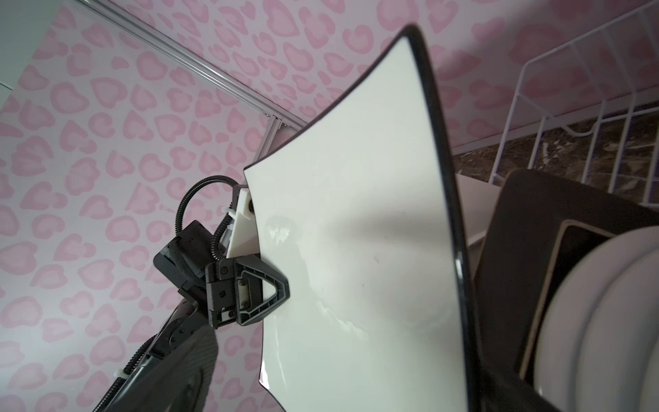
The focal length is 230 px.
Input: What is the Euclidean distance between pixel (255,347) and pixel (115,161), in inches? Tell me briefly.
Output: Pixel (115,161) lies at a distance from pixel (255,347) of about 24.7 in.
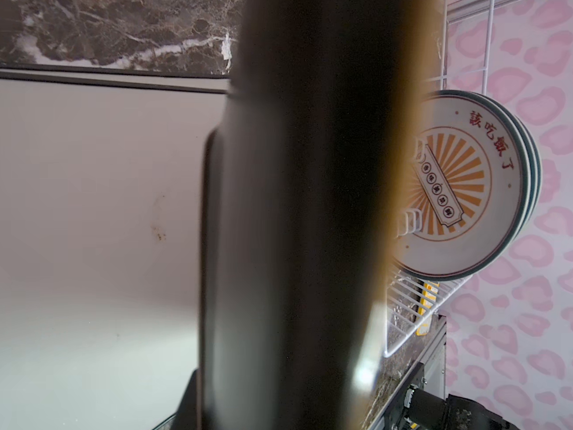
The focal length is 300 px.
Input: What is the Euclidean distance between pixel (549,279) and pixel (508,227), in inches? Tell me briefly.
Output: Pixel (508,227) lies at a distance from pixel (549,279) of about 25.1 in.
